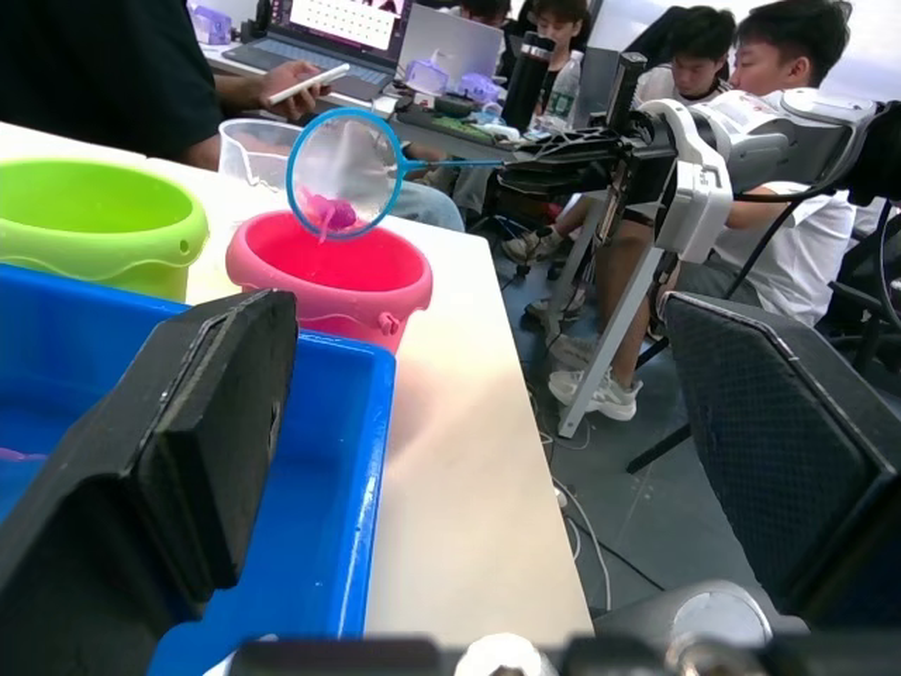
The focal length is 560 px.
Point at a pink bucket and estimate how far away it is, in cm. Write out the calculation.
Location: (368, 296)
Opposite edges: (230, 246), (428, 302)
Size in the image = sqrt((428 - 230)**2 + (302 - 246)**2) = 206 px
Real size ~ 10.5 cm
Distance = focal length * real size / size in the image = 560 * 10.5 / 206 = 28.5 cm
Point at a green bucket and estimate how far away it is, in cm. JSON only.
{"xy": [151, 245], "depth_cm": 26.2}
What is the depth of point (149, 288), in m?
0.269
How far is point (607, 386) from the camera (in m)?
1.369
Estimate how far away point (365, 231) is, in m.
0.307
